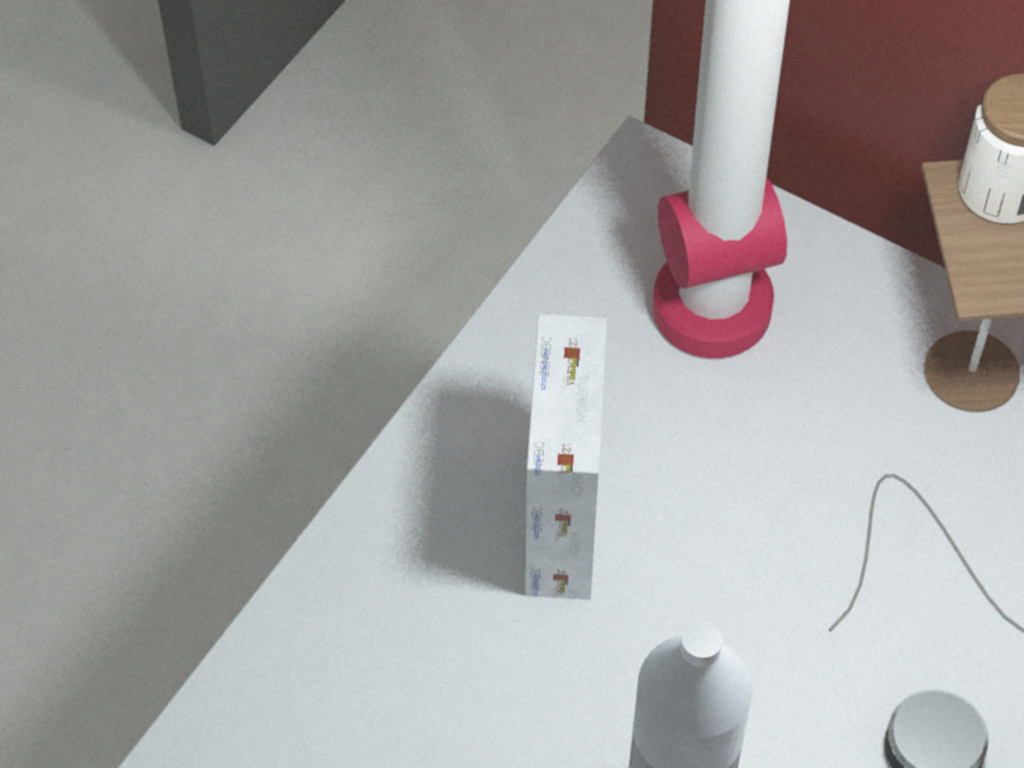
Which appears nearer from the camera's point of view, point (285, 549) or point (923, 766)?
point (923, 766)

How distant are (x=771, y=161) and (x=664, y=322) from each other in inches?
11.19

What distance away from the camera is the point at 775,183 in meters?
2.444

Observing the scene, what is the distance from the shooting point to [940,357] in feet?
7.315

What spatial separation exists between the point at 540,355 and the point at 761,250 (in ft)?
0.896

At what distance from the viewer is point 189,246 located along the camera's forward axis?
3.116 meters

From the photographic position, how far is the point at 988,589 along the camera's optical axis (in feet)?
6.899

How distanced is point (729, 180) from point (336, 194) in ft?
3.929

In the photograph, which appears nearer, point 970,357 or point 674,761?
point 674,761

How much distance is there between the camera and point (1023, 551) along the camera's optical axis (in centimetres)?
212.4

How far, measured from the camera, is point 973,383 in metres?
2.214

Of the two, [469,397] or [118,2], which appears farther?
[118,2]

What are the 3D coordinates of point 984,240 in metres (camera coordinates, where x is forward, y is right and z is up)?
(2.039, 0.410, 0.124)

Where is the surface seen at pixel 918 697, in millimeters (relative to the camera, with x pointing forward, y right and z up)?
(2006, 347, -268)

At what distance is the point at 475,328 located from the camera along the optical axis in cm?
225.7

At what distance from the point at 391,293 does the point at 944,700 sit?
49.38 inches

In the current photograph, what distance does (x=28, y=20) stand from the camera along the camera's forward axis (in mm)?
3334
